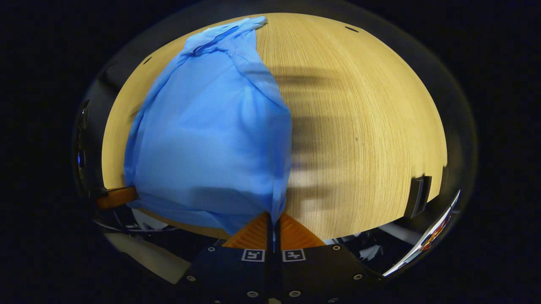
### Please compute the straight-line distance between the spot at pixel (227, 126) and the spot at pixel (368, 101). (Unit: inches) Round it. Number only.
7

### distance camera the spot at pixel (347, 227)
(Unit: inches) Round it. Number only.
5

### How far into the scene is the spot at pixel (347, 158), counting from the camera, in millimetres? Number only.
132

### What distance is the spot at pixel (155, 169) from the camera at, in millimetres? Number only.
144

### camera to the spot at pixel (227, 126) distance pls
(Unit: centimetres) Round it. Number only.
14

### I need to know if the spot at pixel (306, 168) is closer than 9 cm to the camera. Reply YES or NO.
NO

